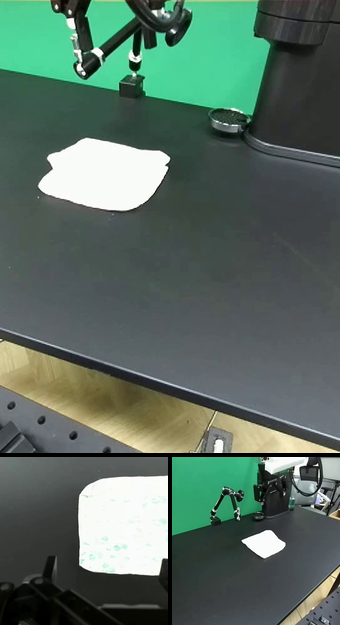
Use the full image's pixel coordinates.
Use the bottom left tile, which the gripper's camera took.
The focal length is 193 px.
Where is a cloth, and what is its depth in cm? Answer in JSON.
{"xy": [131, 525], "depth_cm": 34.9}
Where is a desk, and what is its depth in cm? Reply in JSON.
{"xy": [22, 533], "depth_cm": 39.5}
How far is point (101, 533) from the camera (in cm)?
36.3
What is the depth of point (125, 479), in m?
0.328
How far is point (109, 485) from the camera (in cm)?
33.6
